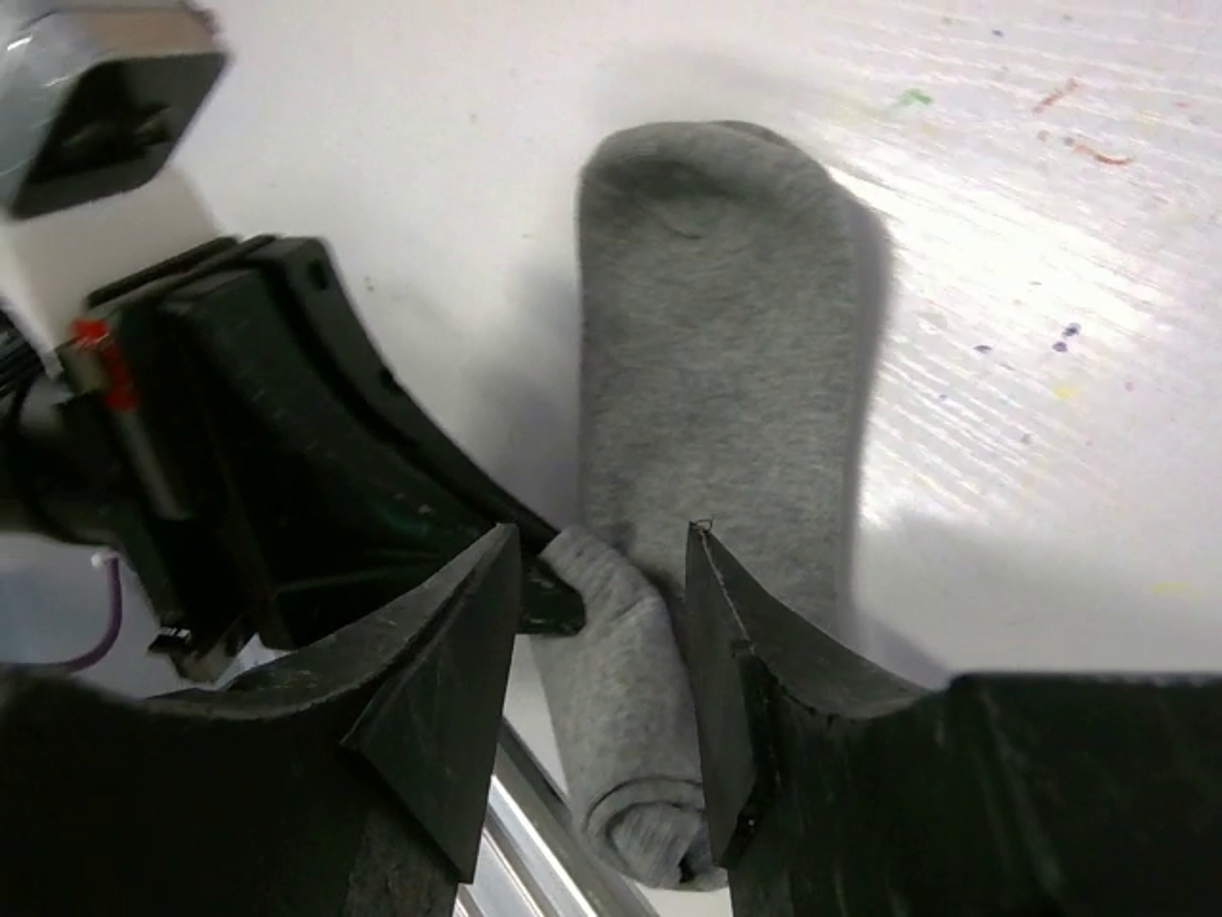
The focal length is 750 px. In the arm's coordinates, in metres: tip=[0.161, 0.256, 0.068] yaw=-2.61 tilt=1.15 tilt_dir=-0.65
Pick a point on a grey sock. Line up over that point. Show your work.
Grey sock: pixel (715, 243)
Going straight down, the gripper lands at: (750, 548)
Gap right in the picture ≈ -0.004 m
Gap up in the picture ≈ 0.080 m
Picture right, in the arm's axes = (cos(yaw), sin(yaw)) = (cos(-2.61), sin(-2.61)) = (-0.862, -0.507)
Picture up, in the arm's axes = (-sin(yaw), cos(yaw)) = (0.507, -0.862)
Move = gap right · picture right + gap up · picture up = -0.004 · (-0.862, -0.507) + 0.080 · (0.507, -0.862) = (0.044, -0.067) m
New position = tip + move = (0.161, 0.256) + (0.044, -0.067) = (0.205, 0.189) m
Length of the move = √(0.044² + (-0.067)²) = 0.080 m
Lined up before moving (within 0.02 m)? 0.080 ≥ 0.02, so no
